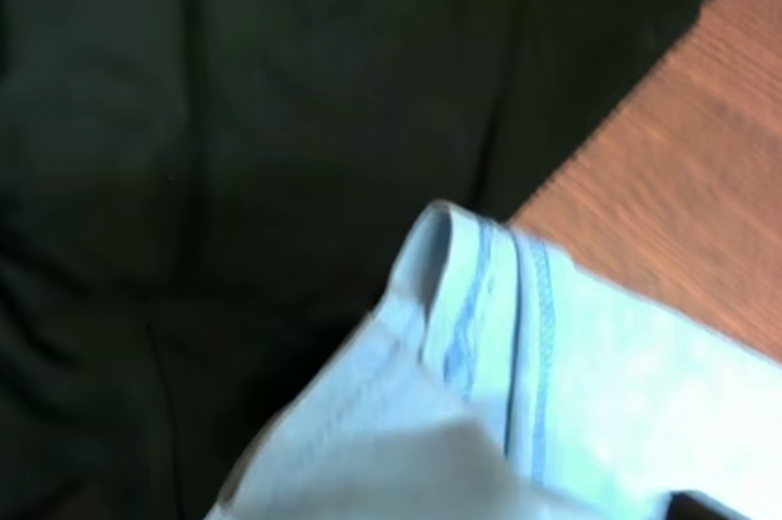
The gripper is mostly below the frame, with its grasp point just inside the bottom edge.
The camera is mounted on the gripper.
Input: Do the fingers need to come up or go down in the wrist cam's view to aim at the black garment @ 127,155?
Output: up
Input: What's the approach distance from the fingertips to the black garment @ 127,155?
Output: around 3.7 inches
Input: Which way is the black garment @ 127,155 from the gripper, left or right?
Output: left
